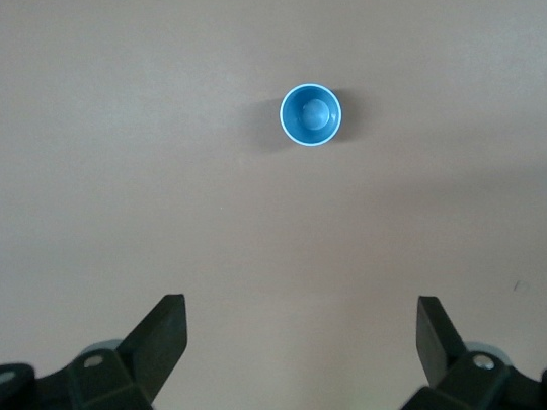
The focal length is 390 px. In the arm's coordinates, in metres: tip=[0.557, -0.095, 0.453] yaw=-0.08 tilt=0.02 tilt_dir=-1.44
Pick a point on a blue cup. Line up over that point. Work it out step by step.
Blue cup: pixel (310, 108)
Spot straight below the gripper: (318, 179)
Gap right in the picture ~ -0.009 m
Gap up in the picture ~ 0.109 m
Picture right, in the arm's axes = (cos(yaw), sin(yaw)) = (cos(-0.08), sin(-0.08)) = (0.997, -0.080)
Picture up, in the arm's axes = (-sin(yaw), cos(yaw)) = (0.080, 0.997)
Move = gap right * picture right + gap up * picture up = -0.009 * (0.997, -0.080) + 0.109 * (0.080, 0.997) = (0.000, 0.109) m
Goal = tip + move = (0.557, -0.095) + (0.000, 0.109) = (0.557, 0.014) m
Length of the move = sqrt(0.000**2 + 0.109**2) = 0.109 m
Lined up before moving (within 0.02 m)? 0.109 >= 0.02, so no
